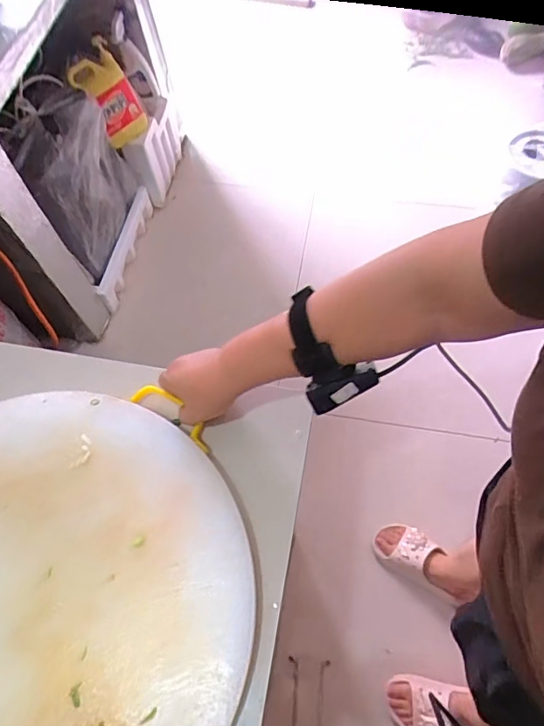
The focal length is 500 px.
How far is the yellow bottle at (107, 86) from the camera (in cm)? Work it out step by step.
Endpoints: (83, 57), (136, 139)
Physical size ≈ 28.5 cm
Apparent size = √((136 - 83)² + (139 - 57)²) = 98 px
Distance from the camera = focal length × physical size / apparent size = 500 × 28.5 / 98 = 145.4 cm
